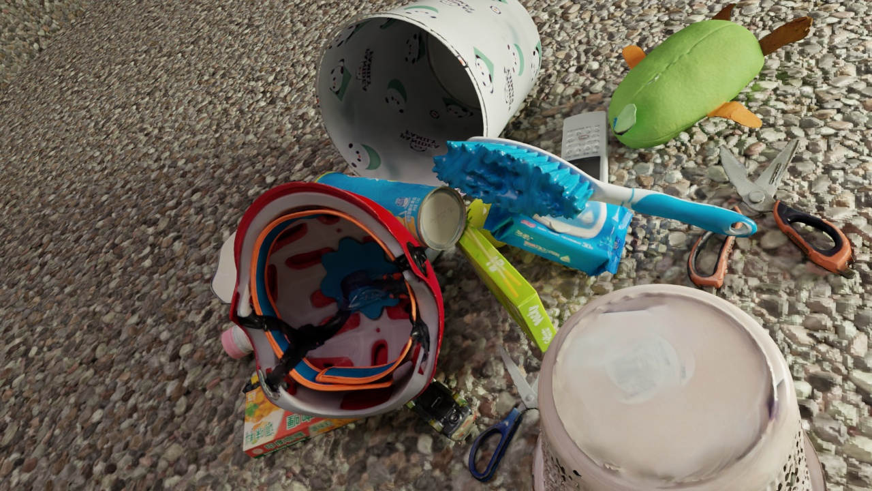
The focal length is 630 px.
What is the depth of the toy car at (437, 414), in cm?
64.0
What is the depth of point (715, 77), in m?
0.712
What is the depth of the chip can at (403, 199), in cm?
73.1
